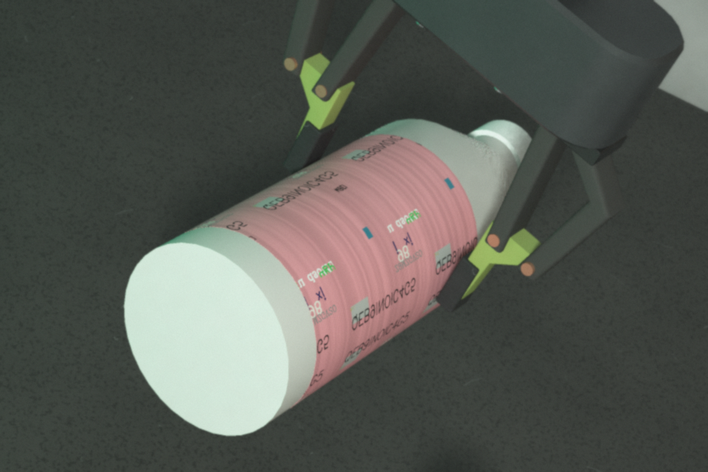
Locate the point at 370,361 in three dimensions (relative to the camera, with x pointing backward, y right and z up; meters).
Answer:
(-0.857, 0.007, -0.054)

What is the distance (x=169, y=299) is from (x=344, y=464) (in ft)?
0.630

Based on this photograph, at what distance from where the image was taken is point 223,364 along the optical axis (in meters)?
0.637

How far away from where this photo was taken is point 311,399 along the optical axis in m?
0.829

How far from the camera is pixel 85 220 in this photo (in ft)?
2.818

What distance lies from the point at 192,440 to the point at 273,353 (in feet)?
0.585

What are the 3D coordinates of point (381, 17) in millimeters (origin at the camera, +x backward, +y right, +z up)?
(-665, 9, 73)

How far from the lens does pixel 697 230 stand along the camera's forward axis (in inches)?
39.59

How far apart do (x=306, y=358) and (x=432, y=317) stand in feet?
0.876

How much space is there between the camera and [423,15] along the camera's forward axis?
63.8 cm

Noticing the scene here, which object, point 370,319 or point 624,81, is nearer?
point 624,81

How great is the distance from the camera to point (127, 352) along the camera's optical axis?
81.2 centimetres

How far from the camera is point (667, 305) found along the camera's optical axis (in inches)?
37.58

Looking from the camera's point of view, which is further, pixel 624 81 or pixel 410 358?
pixel 410 358

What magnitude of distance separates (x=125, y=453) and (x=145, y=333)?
13.4 cm

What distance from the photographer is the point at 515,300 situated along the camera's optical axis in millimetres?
919

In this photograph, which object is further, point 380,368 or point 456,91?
point 456,91

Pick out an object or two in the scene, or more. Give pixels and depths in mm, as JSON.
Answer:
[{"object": "bottle", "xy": [314, 271], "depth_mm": 635}]
